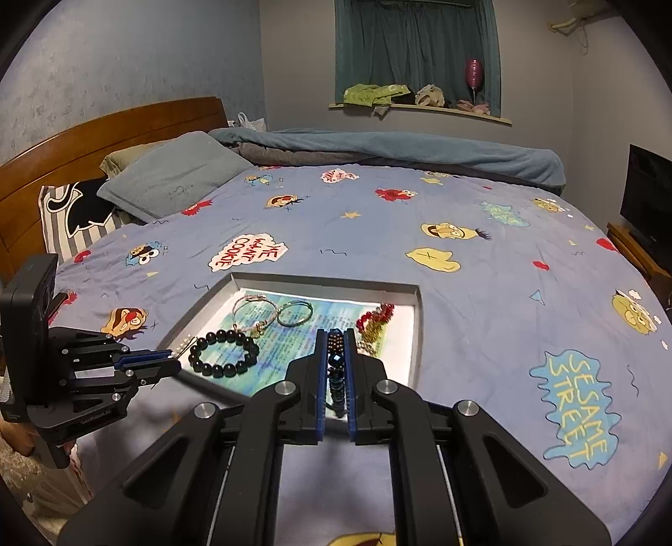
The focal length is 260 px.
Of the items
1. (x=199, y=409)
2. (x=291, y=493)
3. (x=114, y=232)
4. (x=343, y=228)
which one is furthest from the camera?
(x=114, y=232)

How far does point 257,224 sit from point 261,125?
165.9 cm

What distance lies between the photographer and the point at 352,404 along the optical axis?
0.243 feet

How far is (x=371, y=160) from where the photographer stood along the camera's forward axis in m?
1.09

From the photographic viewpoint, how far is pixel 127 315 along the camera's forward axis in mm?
346

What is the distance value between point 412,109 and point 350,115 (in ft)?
1.81

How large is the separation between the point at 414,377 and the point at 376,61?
2.95 metres

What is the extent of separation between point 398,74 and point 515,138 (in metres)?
1.34

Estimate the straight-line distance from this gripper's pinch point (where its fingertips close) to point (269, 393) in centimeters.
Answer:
5.8

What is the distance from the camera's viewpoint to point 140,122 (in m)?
0.92

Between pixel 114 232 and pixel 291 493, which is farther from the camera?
pixel 114 232

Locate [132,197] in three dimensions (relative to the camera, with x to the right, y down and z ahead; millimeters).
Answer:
(-735, -287, 705)

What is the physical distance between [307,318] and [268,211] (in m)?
0.46

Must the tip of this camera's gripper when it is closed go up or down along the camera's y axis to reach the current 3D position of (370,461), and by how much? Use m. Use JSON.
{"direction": "down", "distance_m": 0.116}

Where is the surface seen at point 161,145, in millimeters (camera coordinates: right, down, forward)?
(-800, -613, 903)

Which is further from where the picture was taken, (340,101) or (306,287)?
(340,101)

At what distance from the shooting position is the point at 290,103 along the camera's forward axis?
2031 mm

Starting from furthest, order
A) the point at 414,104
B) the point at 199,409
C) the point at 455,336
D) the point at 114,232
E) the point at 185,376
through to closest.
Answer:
1. the point at 414,104
2. the point at 114,232
3. the point at 455,336
4. the point at 185,376
5. the point at 199,409

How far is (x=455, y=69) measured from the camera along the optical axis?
1792 mm

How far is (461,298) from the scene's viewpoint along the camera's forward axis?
33.5 centimetres

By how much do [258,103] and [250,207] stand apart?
6.197 feet

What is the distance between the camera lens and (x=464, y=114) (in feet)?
5.40

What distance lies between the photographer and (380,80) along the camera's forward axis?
2102 mm

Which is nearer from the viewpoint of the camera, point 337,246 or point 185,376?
point 185,376

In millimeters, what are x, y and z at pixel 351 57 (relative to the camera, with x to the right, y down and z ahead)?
(173, -1990, 1725)

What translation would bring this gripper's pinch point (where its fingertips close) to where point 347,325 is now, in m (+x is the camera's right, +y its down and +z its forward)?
(0.017, 0.025, 0.187)

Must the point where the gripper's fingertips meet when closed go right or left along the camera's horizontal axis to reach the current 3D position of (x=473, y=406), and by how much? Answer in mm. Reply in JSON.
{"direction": "right", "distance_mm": 43}
